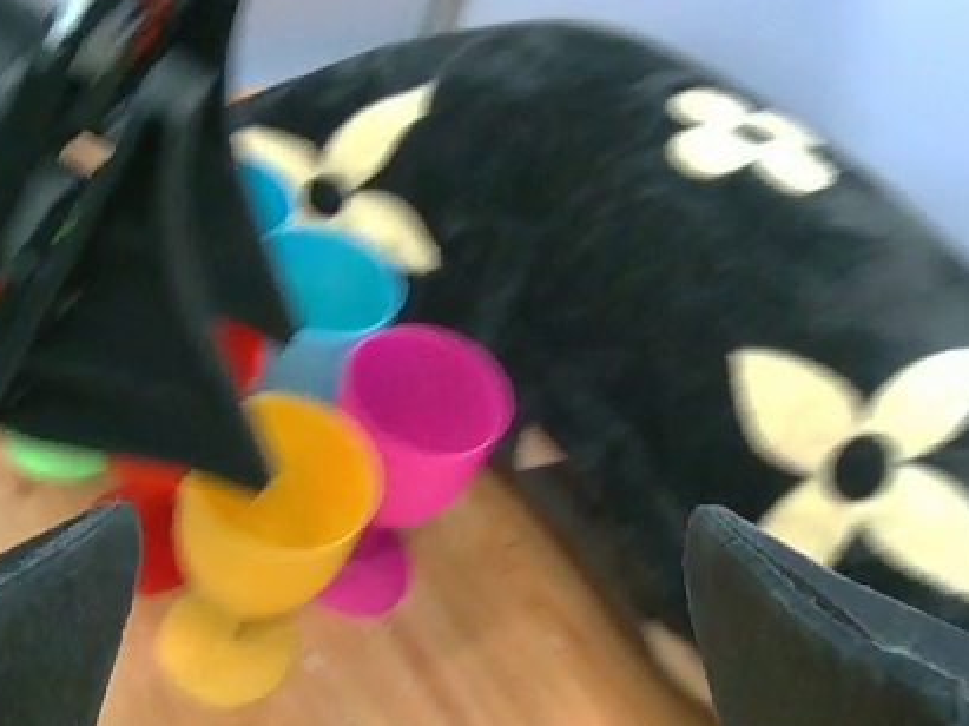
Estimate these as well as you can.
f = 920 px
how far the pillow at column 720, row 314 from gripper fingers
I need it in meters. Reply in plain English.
About 0.372 m from the pillow.
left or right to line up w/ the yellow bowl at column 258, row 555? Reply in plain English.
Left, I think.
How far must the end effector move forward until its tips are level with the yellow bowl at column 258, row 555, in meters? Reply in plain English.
0.115 m forward.
